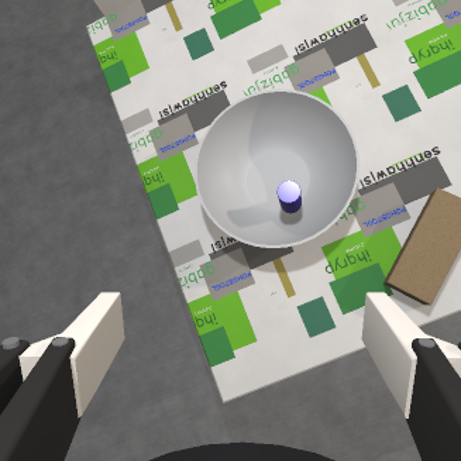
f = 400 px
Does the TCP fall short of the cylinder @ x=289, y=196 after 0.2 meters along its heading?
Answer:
yes
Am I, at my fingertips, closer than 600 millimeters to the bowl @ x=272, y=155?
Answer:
yes
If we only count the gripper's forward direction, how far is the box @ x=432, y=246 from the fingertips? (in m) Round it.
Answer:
0.25 meters
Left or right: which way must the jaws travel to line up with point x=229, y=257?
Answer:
left
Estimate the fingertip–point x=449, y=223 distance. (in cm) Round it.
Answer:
34 centimeters
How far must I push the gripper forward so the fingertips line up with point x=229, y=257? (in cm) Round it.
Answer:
31 centimeters
